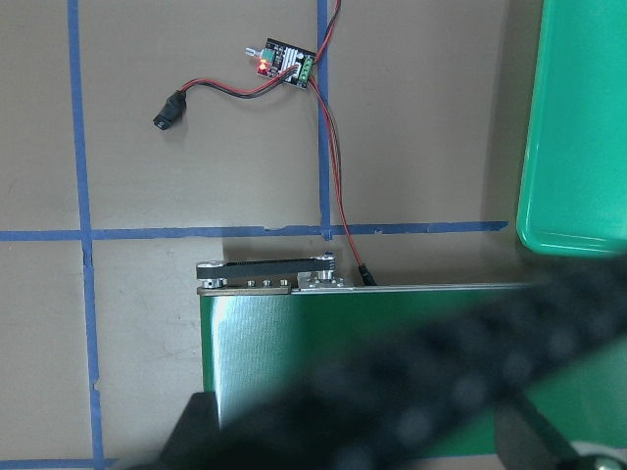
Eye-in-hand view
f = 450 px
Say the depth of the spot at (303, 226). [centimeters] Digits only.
45.8

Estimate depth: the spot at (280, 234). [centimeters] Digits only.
45.8

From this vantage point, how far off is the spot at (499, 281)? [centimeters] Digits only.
46.8

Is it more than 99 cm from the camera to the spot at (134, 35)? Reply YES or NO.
NO

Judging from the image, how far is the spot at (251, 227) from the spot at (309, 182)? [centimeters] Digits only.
7.4

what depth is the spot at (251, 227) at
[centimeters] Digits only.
45.7

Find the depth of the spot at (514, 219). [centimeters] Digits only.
46.4

